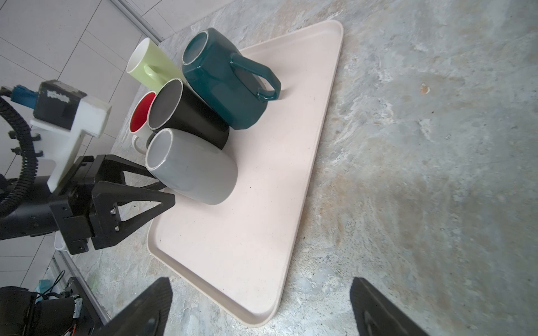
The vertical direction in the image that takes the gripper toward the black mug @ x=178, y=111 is up.
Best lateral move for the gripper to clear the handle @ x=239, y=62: right.
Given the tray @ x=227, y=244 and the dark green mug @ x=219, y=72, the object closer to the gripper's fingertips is the tray.
